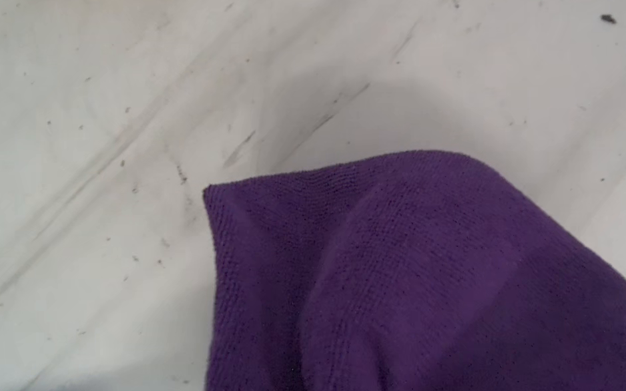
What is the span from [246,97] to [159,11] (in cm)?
4.3

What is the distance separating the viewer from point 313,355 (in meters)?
0.093

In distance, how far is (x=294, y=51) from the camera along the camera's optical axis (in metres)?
0.169

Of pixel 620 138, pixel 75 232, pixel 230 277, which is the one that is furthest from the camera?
pixel 75 232

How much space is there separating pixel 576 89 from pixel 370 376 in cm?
13.5

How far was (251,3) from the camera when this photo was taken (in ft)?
0.555

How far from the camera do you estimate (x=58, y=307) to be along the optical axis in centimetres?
18.2

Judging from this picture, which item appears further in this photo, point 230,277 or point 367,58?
point 367,58

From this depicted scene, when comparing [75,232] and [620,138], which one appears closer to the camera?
[620,138]

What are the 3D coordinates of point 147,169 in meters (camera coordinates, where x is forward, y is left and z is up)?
(0.177, 0.061, 0.009)

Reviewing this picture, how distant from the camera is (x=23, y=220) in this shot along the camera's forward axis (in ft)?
0.595

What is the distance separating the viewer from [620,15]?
0.518 ft

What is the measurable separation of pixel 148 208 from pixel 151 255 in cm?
1.7

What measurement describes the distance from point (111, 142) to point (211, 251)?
0.053 meters

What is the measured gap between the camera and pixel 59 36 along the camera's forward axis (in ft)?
0.577

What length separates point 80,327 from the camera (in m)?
0.182

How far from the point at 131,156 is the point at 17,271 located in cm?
5.9

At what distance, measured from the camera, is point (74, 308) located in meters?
0.182

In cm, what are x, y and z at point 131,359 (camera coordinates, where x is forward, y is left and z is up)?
(18.2, 6.8, -5.8)

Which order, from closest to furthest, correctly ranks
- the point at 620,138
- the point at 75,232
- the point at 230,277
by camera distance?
1. the point at 230,277
2. the point at 620,138
3. the point at 75,232

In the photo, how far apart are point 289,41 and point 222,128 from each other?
0.039m

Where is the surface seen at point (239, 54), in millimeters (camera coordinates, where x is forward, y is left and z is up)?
(171, 27, 49)
